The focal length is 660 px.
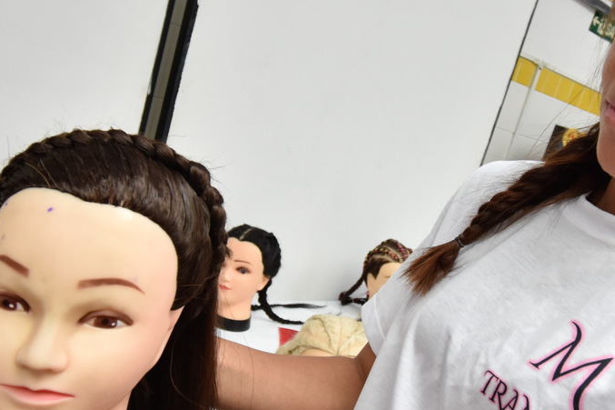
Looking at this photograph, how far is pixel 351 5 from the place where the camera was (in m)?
2.32

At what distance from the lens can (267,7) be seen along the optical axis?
2.12 metres

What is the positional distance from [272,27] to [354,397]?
145 cm

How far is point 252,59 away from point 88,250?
146 cm

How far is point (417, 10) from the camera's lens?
252 centimetres

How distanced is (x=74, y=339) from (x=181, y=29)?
137 cm

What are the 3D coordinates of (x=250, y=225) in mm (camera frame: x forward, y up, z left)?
(2365, -73, 194)

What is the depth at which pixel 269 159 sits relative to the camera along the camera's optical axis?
234 centimetres

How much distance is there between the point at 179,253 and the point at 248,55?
1378 millimetres

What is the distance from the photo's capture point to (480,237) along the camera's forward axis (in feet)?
3.03

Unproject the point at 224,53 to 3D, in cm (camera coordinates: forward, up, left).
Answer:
(209, 47, 25)

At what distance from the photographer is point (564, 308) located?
75 cm

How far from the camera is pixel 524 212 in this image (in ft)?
2.97

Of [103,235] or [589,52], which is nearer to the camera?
[103,235]

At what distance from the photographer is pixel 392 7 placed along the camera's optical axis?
2437 mm

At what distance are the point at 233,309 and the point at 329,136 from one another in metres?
0.73

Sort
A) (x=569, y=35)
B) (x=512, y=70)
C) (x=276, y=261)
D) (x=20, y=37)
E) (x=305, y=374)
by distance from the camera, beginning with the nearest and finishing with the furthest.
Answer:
(x=305, y=374), (x=20, y=37), (x=276, y=261), (x=512, y=70), (x=569, y=35)

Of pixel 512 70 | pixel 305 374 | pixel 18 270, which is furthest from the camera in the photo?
pixel 512 70

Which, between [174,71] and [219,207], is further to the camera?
[174,71]

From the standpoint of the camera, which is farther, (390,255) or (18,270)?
(390,255)

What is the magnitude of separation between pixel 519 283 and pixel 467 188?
0.86 ft

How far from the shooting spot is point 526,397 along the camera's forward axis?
0.70 metres

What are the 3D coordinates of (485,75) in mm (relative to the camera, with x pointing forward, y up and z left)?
(2892, 576, -799)
